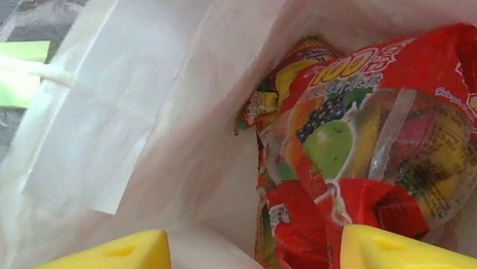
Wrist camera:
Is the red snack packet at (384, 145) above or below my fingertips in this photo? above
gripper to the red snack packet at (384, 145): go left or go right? right
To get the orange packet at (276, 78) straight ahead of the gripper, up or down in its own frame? down
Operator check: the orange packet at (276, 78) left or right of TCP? right
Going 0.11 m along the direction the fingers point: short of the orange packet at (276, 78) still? yep
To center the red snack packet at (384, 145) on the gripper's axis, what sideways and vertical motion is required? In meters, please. right 0.059 / down 0.026
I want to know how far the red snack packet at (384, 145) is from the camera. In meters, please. 0.181
